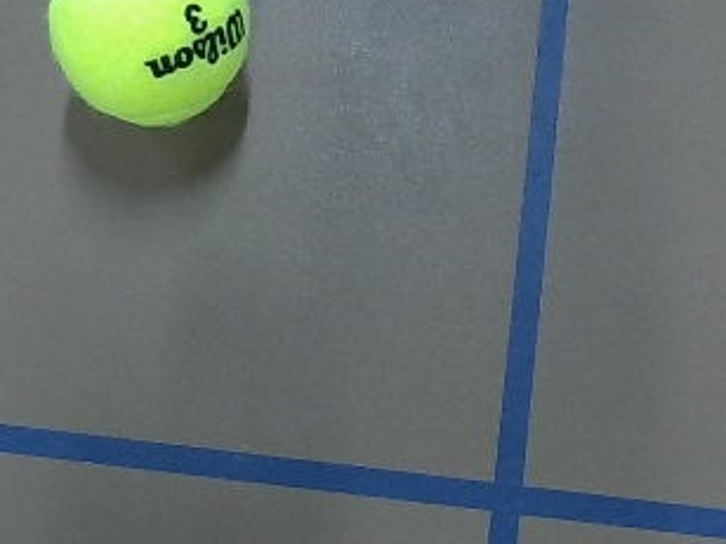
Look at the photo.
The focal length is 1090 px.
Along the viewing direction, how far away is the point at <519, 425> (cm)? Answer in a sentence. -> In camera coordinates, the point at <519, 425> has a depth of 38.8 centimeters.
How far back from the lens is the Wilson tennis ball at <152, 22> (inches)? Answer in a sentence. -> The camera is separated from the Wilson tennis ball at <152, 22> by 14.1 inches.
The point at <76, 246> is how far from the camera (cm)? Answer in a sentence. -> In this image, the depth of the point at <76, 246> is roughly 40.3 centimeters.
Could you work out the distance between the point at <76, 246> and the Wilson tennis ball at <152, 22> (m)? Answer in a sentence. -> The direct distance between the point at <76, 246> and the Wilson tennis ball at <152, 22> works out to 0.093 meters.
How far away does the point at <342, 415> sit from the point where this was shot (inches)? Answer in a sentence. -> Seen from the camera, the point at <342, 415> lies at a depth of 15.3 inches.
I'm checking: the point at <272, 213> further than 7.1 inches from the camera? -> Yes
